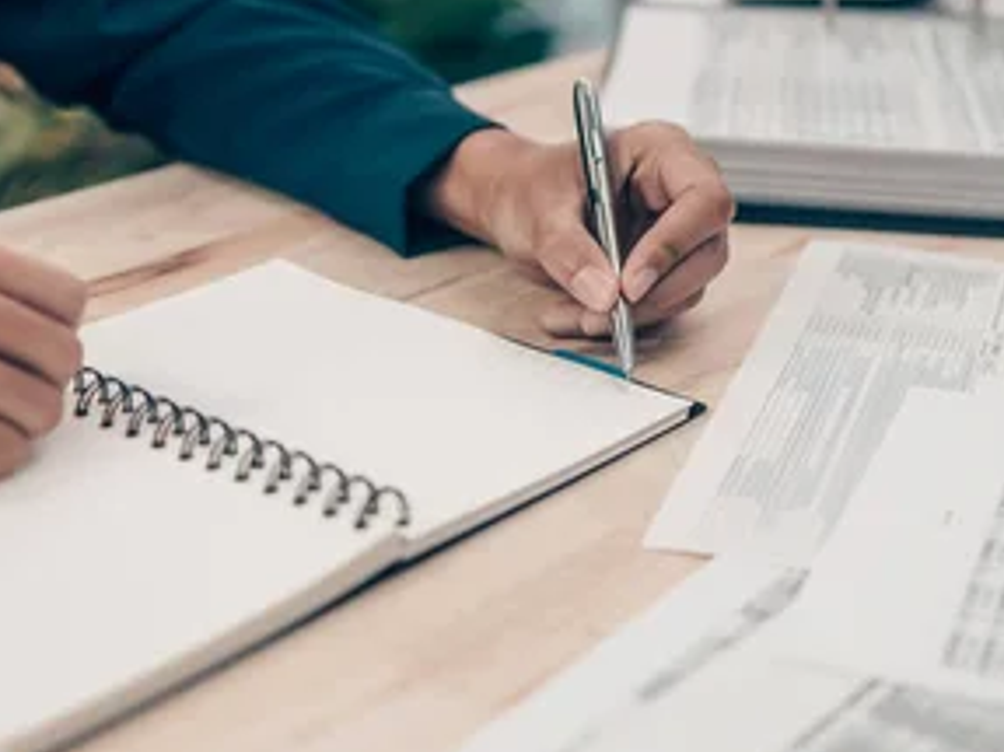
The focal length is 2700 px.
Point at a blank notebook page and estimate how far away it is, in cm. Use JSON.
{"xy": [379, 389], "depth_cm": 96.2}
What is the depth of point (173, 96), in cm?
122.3
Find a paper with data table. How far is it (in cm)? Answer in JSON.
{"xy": [946, 348], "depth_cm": 103.6}
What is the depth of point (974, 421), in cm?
94.6
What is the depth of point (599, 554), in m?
0.89
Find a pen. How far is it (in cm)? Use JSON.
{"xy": [603, 211], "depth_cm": 103.3}
